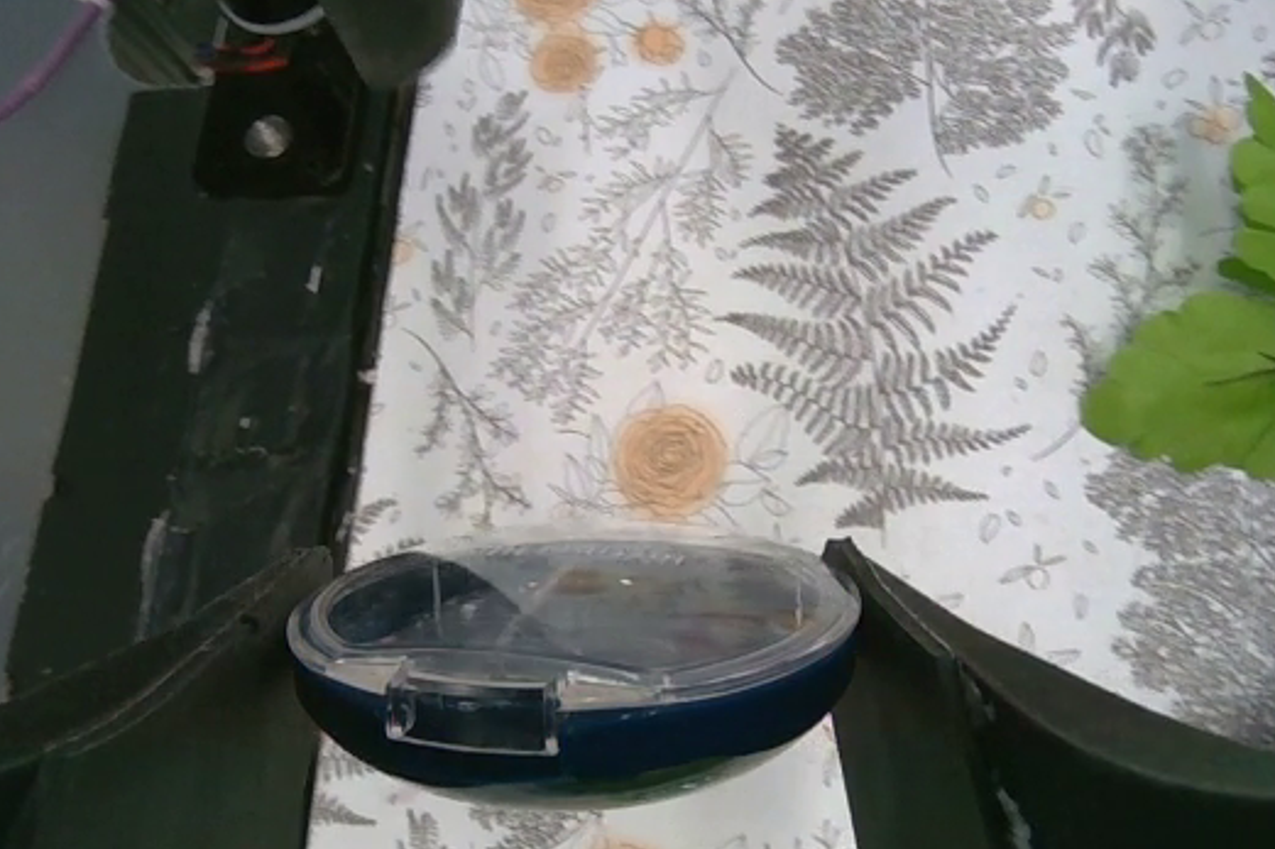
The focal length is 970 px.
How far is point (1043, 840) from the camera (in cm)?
7.5
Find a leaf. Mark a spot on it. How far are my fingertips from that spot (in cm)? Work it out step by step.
Where the fingertips would meet: pixel (579, 572), depth ≈ 14.9 cm
Leaf: pixel (1254, 387), depth ≈ 29.9 cm
Forward = object depth − fingertip depth = 29.9 − 14.9 = 15.0 cm
Right of the fingertips ≈ 21.1 cm
Down from the fingertips ≈ -3.8 cm
Total distance = √(forward² + right² + down²) = √(15.0² + 21.1² + (-3.8)²) = 26.2 cm
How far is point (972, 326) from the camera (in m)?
0.33
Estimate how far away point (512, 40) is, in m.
0.40
